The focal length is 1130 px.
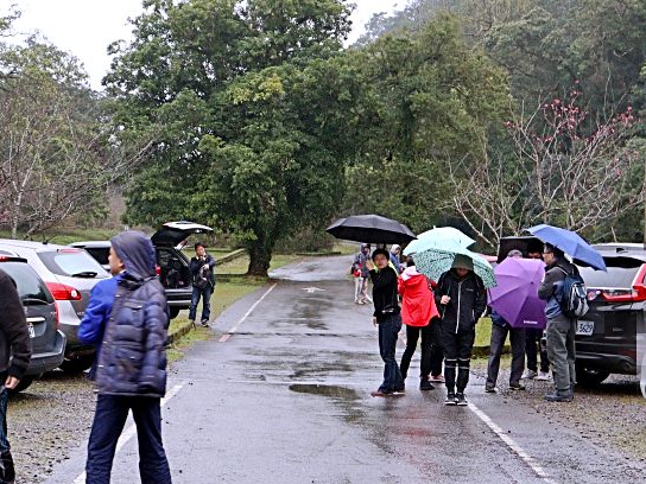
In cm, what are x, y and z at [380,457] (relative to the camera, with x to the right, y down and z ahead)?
(51, 189, 994)

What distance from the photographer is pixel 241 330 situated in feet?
81.0

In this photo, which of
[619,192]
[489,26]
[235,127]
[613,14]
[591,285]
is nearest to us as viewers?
[591,285]

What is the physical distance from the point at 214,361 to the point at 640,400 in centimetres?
681

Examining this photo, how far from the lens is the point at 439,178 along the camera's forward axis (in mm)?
49893

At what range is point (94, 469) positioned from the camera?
674 cm

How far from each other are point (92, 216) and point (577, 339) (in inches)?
1746

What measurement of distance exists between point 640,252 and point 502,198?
2083 cm

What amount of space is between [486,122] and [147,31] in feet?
53.6

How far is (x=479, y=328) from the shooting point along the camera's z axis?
24281 millimetres

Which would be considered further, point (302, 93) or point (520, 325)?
point (302, 93)

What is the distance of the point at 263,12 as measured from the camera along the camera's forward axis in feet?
166

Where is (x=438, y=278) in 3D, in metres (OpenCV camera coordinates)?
(1.58, 0.50, 15.63)

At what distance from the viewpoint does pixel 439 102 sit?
4985 cm

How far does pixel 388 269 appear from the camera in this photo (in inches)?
562

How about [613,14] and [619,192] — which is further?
[613,14]

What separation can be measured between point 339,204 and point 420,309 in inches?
1409

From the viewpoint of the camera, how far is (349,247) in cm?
8009

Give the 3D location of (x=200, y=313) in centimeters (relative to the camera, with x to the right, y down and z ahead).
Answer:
(-316, 185, 2904)

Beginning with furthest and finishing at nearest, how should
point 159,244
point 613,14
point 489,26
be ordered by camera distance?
1. point 489,26
2. point 613,14
3. point 159,244

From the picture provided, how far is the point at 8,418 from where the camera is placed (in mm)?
11560

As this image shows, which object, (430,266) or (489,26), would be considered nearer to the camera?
(430,266)

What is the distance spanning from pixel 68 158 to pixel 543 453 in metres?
25.4
